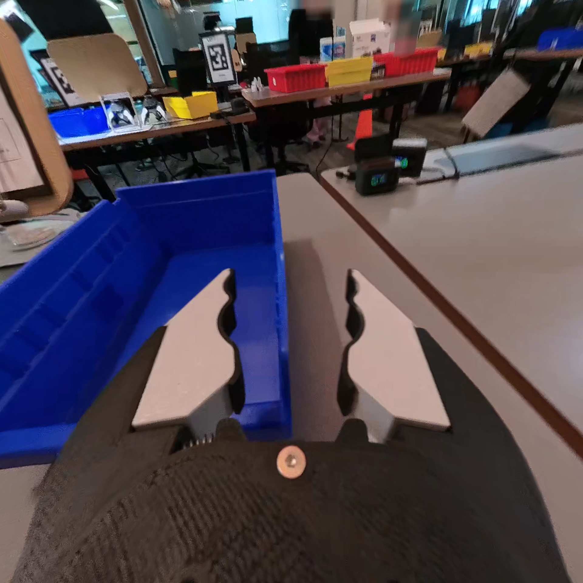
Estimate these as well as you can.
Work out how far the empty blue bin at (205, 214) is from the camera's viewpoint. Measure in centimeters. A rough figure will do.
35 cm
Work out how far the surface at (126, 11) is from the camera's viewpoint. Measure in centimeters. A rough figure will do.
409 cm
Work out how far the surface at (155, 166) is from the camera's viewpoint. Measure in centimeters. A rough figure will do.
330 cm
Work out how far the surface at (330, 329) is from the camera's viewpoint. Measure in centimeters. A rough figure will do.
26 cm
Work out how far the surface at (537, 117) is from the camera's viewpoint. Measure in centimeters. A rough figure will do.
228 cm
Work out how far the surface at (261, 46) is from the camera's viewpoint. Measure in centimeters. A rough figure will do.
202 cm
